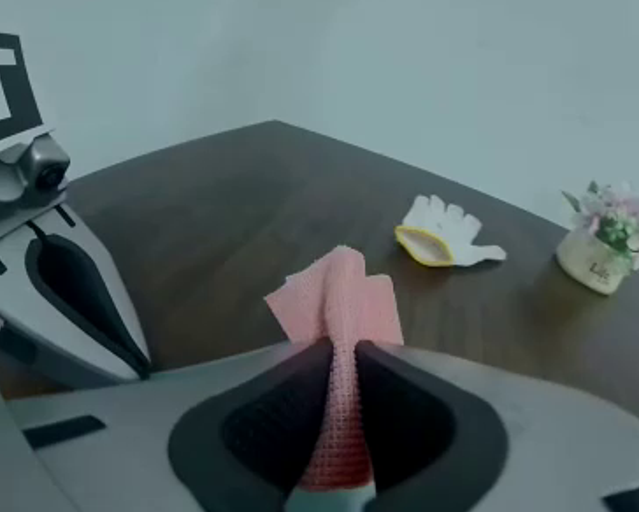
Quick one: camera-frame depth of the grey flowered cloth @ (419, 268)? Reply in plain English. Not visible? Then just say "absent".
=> absent
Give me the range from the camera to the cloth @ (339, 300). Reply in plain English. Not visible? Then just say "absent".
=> 121 millimetres, roughly.
